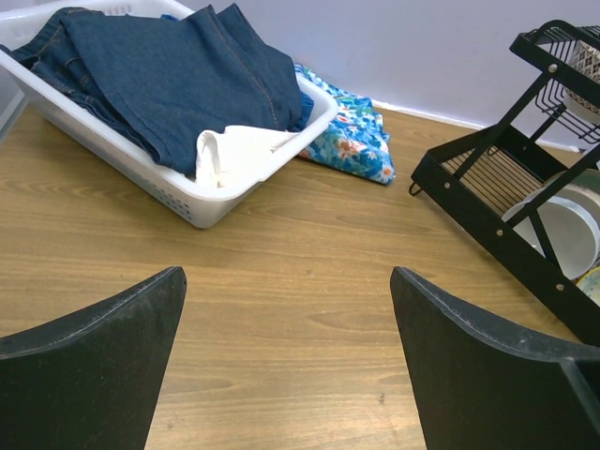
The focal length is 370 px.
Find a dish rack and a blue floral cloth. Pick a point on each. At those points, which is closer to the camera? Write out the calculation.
Dish rack: at (478, 172), depth ≈ 67.6 cm
Blue floral cloth: at (352, 145), depth ≈ 52.8 cm
Comparison: 52.8 < 67.6
Answer: blue floral cloth
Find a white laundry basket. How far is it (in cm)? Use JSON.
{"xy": [163, 180], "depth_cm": 32.7}
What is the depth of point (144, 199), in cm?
42.8
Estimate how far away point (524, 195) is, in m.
0.670
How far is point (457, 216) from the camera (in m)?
0.525
